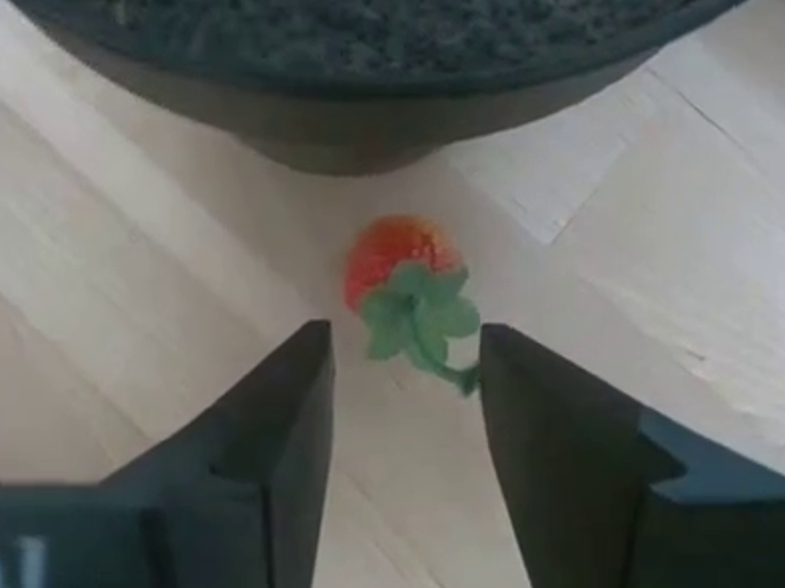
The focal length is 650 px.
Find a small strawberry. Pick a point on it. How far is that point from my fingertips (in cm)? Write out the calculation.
Where the fingertips would meet: pixel (416, 369), depth ≈ 10.9 cm
Small strawberry: pixel (403, 274), depth ≈ 13.4 cm
Ahead = object depth − fingertip depth = 13.4 − 10.9 = 2.5 cm
Right of the fingertips ≈ 0.0 cm
Down from the fingertips ≈ -1.5 cm
Total distance = √(ahead² + right² + down²) = √(2.5² + 0.0² + (-1.5)²) = 2.9 cm
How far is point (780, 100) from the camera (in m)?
0.16
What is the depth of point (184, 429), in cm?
7.0
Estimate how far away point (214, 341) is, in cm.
14.9
